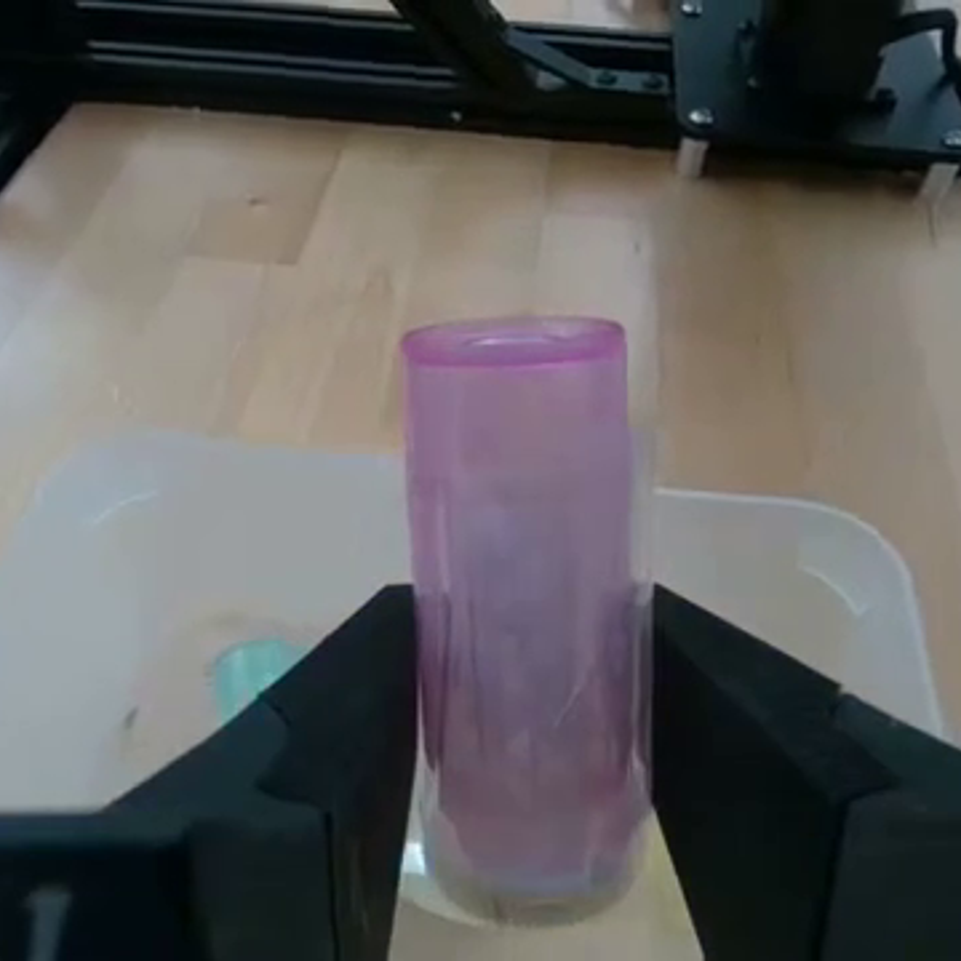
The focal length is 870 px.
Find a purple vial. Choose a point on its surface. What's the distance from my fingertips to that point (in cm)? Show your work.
Where the fingertips would meet: pixel (542, 630), depth ≈ 10.9 cm
Purple vial: pixel (519, 601), depth ≈ 9.0 cm
Ahead = object depth - fingertip depth = 9.0 - 10.9 = -1.9 cm
Right of the fingertips ≈ -0.4 cm
Down from the fingertips ≈ -0.6 cm
Distance = sqrt(ahead^2 + right^2 + down^2) = sqrt((-1.9)^2 + (-0.4)^2 + (-0.6)^2) = 2.0 cm
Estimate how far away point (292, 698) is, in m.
0.073
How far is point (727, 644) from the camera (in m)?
0.088
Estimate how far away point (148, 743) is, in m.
0.217
